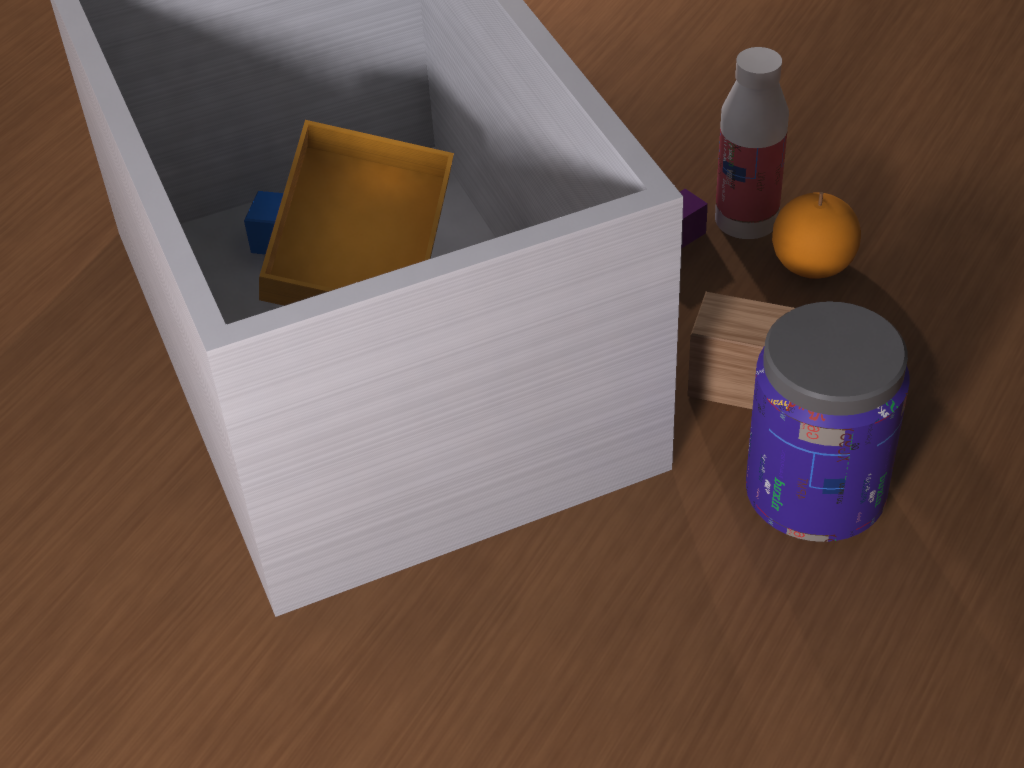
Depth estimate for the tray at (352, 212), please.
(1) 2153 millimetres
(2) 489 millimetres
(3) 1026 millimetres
(3) 1026 millimetres
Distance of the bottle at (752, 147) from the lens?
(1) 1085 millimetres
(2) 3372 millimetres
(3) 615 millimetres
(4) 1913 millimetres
(1) 1085 millimetres
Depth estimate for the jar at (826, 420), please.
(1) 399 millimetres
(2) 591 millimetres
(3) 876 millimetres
(3) 876 millimetres
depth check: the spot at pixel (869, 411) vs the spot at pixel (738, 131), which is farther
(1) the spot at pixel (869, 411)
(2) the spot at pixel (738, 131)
(2) the spot at pixel (738, 131)
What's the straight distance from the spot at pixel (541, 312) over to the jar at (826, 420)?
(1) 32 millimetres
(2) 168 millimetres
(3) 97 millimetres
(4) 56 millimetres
(2) 168 millimetres
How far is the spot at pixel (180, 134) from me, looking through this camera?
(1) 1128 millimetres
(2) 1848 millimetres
(1) 1128 millimetres
